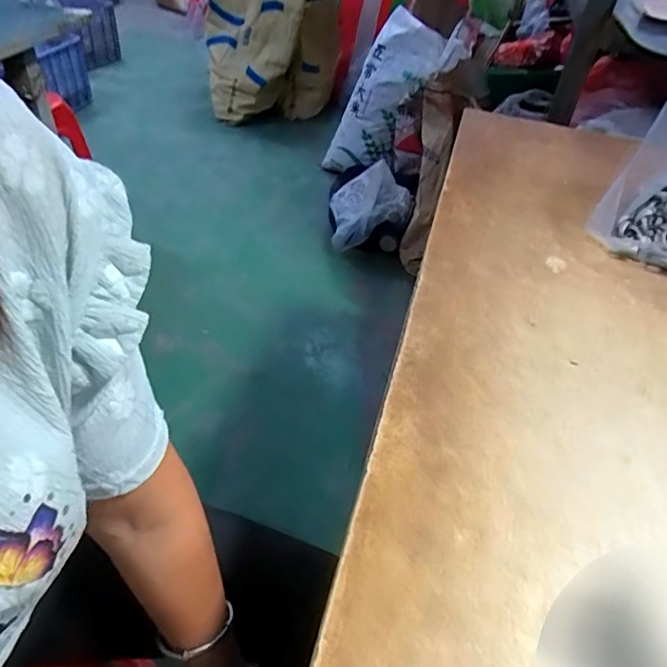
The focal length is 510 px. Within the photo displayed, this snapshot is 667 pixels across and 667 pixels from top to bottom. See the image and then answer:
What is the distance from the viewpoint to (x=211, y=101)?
103.70 inches

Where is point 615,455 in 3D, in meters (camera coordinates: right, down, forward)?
(0.204, 0.089, 0.371)

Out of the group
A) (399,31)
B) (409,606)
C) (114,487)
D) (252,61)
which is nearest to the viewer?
(409,606)

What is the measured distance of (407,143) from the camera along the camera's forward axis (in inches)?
73.78

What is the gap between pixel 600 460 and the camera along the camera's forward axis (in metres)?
0.367

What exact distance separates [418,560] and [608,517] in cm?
13.2

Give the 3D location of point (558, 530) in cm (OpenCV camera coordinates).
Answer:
(14.4, 12.5, 32.7)

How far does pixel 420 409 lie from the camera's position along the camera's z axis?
0.391 meters

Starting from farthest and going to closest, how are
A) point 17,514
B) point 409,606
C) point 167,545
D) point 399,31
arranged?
point 399,31, point 167,545, point 409,606, point 17,514

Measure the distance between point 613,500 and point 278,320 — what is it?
1.227 meters

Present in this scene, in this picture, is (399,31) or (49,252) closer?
(49,252)

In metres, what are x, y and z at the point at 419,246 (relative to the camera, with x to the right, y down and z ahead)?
(0.285, -0.290, 1.702)

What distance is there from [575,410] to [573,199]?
36.3cm

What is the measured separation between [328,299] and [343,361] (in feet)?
0.906

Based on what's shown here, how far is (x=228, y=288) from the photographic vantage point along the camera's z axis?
1.575m

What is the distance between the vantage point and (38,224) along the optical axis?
21.8 cm

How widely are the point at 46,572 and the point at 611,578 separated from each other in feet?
1.025

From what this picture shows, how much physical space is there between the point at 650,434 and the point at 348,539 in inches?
9.58

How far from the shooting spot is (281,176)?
218.7cm

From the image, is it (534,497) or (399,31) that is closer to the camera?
(534,497)

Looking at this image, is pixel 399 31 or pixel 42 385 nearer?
pixel 42 385

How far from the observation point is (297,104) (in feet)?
8.277

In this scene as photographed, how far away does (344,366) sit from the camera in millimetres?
1416
